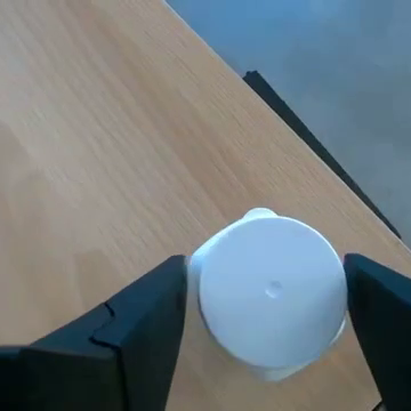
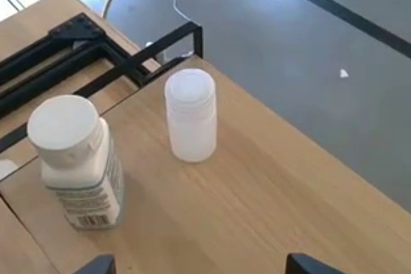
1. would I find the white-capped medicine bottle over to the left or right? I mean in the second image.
Left
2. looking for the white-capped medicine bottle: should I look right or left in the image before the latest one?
Right
